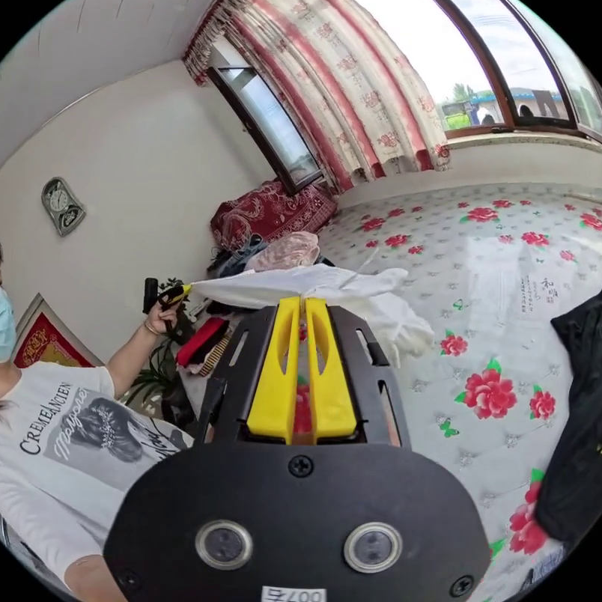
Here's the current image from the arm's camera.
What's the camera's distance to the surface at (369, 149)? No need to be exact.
The camera is 1.4 m from the surface at (369, 149).
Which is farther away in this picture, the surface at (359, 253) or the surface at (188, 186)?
Probably the surface at (188, 186).
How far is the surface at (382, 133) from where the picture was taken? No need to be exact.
Looks like 1.3 m.
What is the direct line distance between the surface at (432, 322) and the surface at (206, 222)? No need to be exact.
It's about 2.1 m.
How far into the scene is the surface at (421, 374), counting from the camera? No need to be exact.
Maybe 0.5 m.
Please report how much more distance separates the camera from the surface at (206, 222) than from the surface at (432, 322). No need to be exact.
Roughly 1.3 m.
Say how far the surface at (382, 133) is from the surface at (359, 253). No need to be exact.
Looks like 1.0 m.
